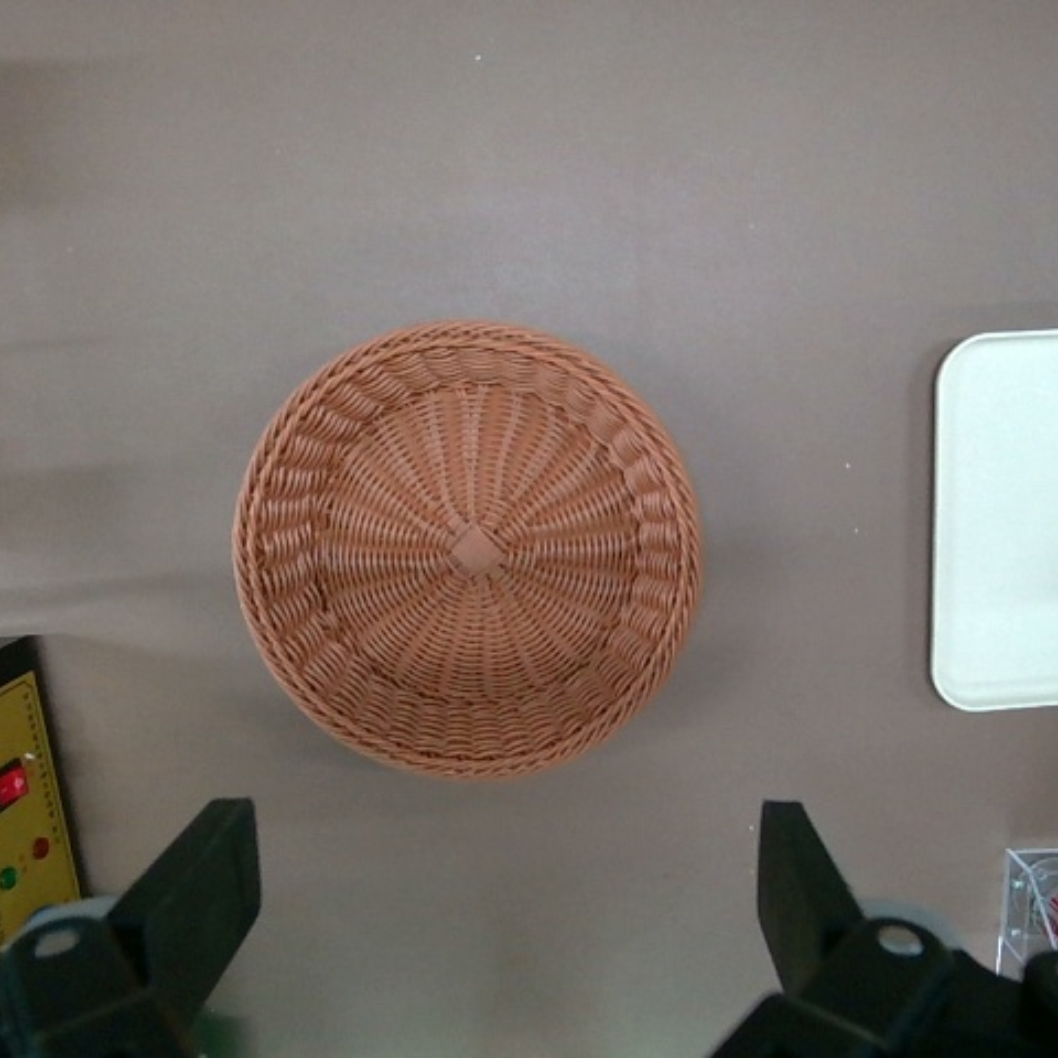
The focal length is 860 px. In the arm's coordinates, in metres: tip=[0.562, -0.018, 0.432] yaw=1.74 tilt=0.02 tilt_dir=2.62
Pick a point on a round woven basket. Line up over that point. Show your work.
Round woven basket: pixel (468, 527)
Spot straight below the gripper: (549, 525)
Gap right in the image ≈ -0.055 m
Gap up in the image ≈ -0.002 m
Image right, in the arm's axes = (cos(yaw), sin(yaw)) = (cos(1.74), sin(1.74)) = (-0.168, 0.986)
Image up, in the arm's axes = (-sin(yaw), cos(yaw)) = (-0.986, -0.168)
Move = gap right · image right + gap up · image up = -0.055 · (-0.168, 0.986) + (-0.002) · (-0.986, -0.168) = (0.011, -0.054) m
New position = tip + move = (0.562, -0.018) + (0.011, -0.054) = (0.573, -0.072) m
Length of the move = √(0.011² + (-0.054)²) = 0.055 m
Lined up before moving (within 0.02 m)? 0.055 ≥ 0.02, so no
